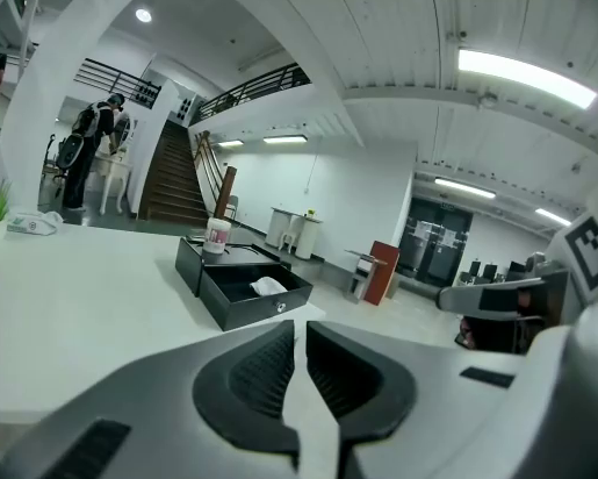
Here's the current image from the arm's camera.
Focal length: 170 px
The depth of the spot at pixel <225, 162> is 5.08 m.
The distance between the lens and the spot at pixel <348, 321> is 2.03 m.
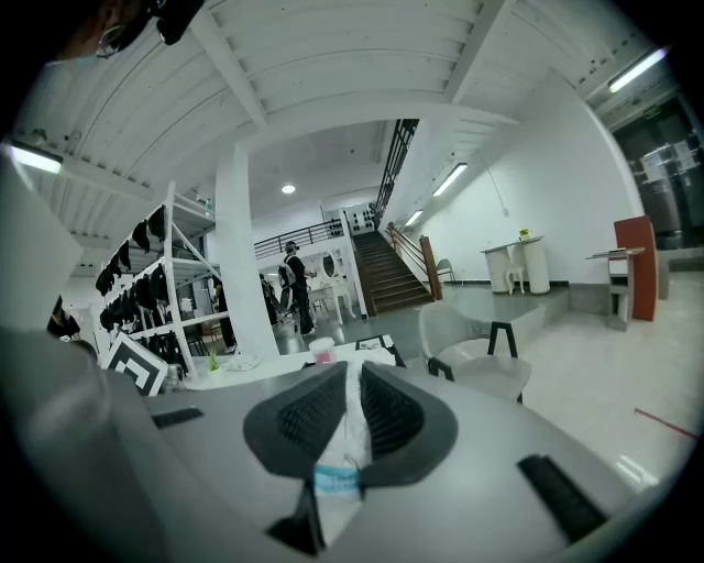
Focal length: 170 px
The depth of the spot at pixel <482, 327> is 0.83 m.
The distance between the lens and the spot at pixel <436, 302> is 0.96 m.
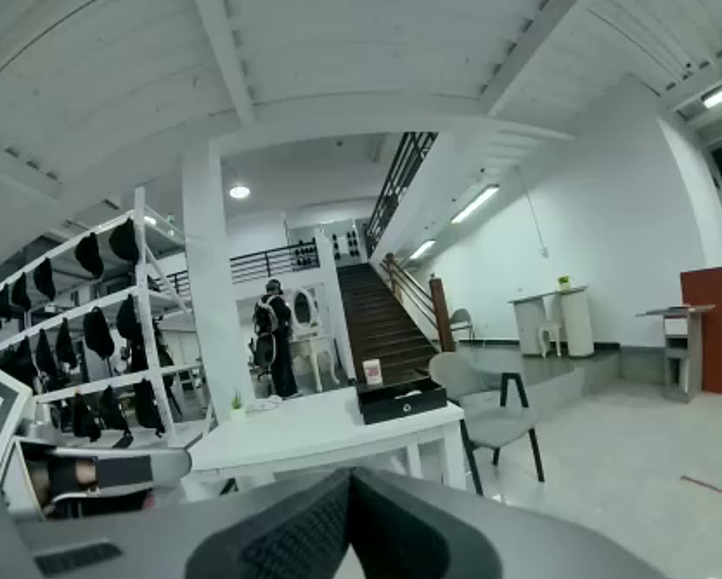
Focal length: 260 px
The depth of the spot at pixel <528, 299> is 3.13 m.
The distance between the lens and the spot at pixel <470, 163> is 3.16 m.
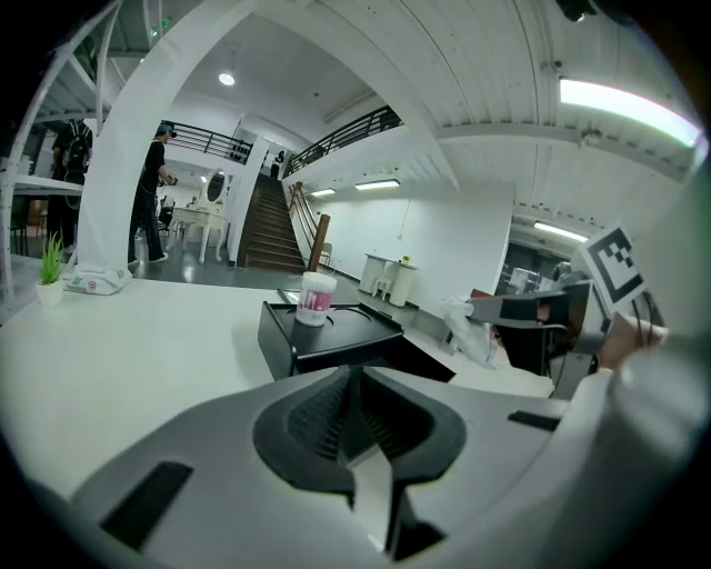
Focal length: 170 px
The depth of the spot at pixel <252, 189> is 2.22 m.
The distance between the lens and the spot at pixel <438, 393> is 0.07 m.
